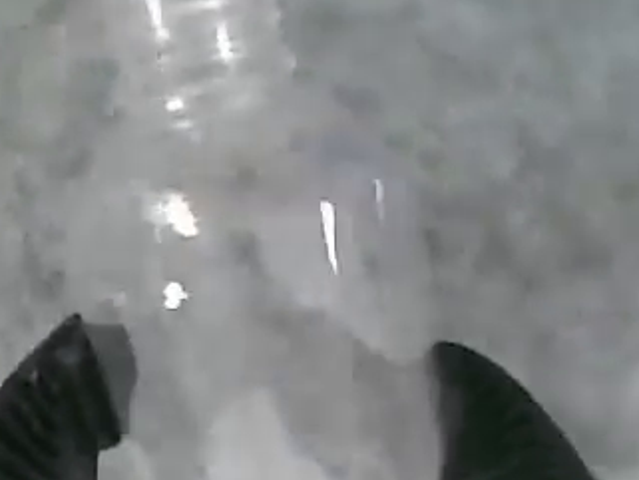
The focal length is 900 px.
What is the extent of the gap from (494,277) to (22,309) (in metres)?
0.072

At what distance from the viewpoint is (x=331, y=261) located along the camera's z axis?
0.130 metres

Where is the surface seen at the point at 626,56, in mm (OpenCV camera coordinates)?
(38, -23, 112)

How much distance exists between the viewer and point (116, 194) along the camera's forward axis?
12.8 cm

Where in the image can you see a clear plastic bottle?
(229,130)

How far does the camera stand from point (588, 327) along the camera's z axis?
0.131 meters

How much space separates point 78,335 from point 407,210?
52mm

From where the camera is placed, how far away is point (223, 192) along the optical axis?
0.415 ft

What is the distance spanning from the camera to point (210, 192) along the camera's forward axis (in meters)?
0.127

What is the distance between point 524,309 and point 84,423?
6.3 centimetres

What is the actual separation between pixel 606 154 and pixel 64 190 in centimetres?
7.5

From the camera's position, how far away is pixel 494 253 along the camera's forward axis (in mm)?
127

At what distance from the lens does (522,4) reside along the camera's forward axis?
0.360ft

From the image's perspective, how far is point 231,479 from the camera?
0.499 ft

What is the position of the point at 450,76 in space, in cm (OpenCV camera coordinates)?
(1.7, -2.1, 11.5)
